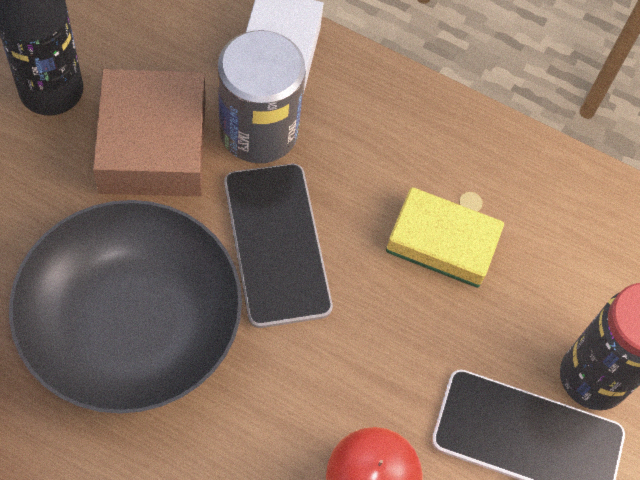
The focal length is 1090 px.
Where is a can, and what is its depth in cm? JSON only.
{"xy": [260, 95], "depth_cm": 90.7}
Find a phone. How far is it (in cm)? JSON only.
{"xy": [524, 432], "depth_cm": 90.3}
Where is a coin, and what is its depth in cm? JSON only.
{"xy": [471, 201], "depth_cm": 100.1}
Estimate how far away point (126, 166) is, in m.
0.94
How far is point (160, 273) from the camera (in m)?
0.94
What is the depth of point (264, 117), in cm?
92.9
